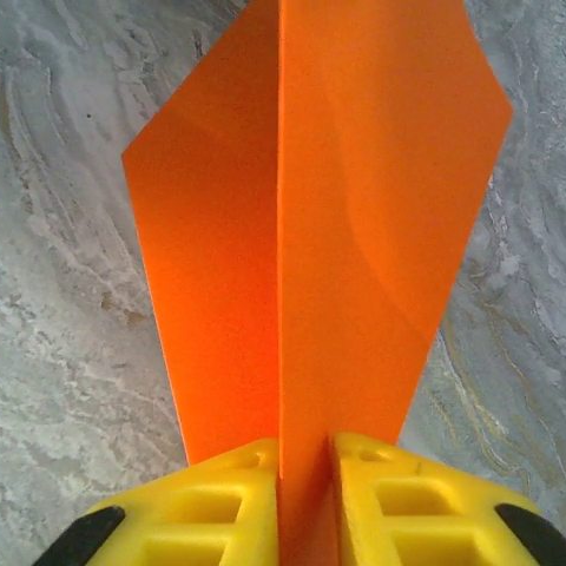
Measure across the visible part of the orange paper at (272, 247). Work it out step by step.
Real size ≈ 9.1 cm
Opposite edges: (132, 198), (444, 307)
Apparent size = sqrt((444 - 132)^2 + (307 - 198)^2) = 330 px
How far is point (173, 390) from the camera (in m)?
0.108
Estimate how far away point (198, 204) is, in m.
0.120
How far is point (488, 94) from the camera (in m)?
0.161
